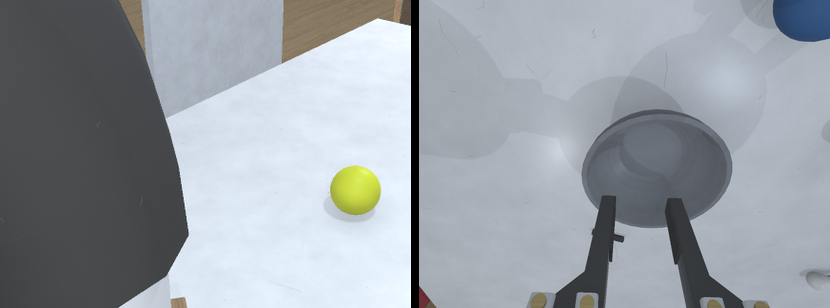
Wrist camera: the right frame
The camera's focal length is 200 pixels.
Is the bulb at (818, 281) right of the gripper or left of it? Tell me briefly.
Measured against the claw, the bulb at (818, 281) lies right.
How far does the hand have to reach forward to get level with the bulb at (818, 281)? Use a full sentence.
In the pointing direction, the distance still to close between the jaws and the bulb at (818, 281) is 1.7 in.
